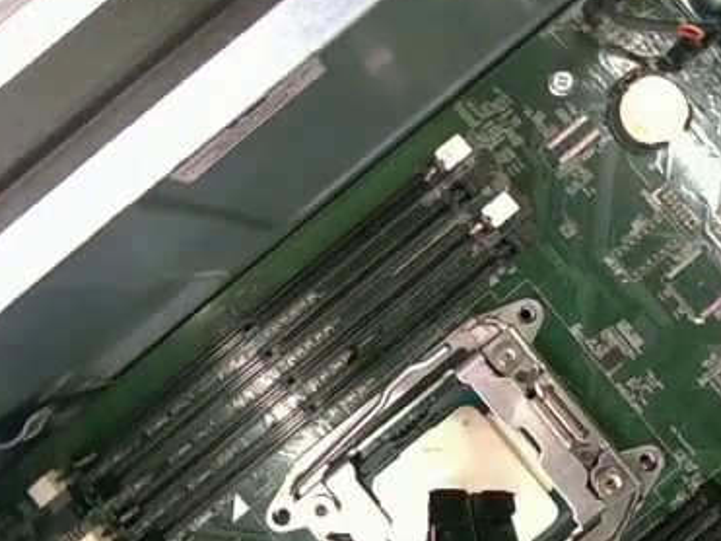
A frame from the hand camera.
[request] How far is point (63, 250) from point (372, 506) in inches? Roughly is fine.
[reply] 6 inches
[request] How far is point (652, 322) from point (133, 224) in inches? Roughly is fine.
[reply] 6 inches
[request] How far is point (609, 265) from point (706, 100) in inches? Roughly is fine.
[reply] 2 inches
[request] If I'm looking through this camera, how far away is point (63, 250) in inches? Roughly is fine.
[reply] 3 inches from the camera.
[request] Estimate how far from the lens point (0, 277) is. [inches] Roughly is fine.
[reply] That's 3 inches.
